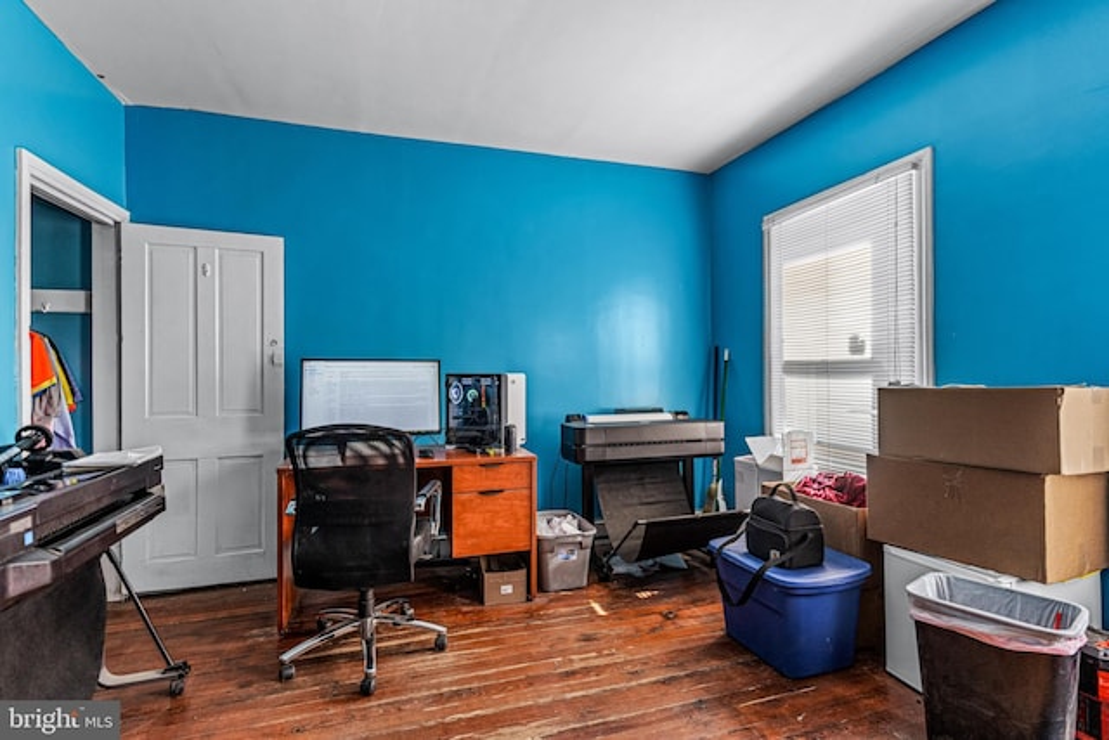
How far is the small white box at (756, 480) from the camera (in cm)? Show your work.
Endpoints: (747, 454), (747, 510)
Real span ≈ 34.4 cm
Apparent span = 510 - 454 = 56 px
Focal length ≈ 540 px
Distance from the camera = focal length × real span / apparent span = 540 × 34.4 / 56 = 331.7 cm
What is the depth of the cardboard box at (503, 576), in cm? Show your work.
Endpoints: (503, 554), (503, 604)
Real span ≈ 26.7 cm
Apparent span = 604 - 554 = 50 px
Distance from the camera = focal length × real span / apparent span = 540 × 26.7 / 50 = 288.4 cm
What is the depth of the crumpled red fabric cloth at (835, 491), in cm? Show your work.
Endpoints: (795, 484), (866, 499)
Real span ≈ 35.4 cm
Apparent span = √((866 - 795)² + (499 - 484)²) = 73 px
Distance from the camera = focal length × real span / apparent span = 540 × 35.4 / 73 = 261.9 cm
